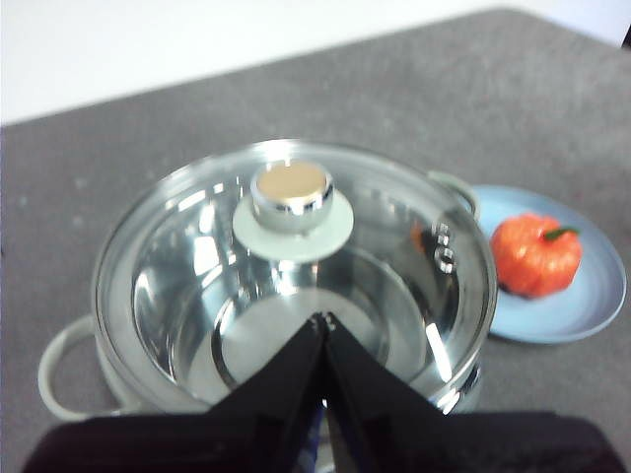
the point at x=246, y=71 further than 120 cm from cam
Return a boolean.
False
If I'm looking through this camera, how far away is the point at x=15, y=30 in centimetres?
Approx. 58.2 cm
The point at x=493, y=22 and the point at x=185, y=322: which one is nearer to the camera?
The point at x=185, y=322
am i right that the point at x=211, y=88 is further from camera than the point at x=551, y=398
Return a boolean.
True
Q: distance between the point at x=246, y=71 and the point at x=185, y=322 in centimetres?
Approx. 57.8 cm
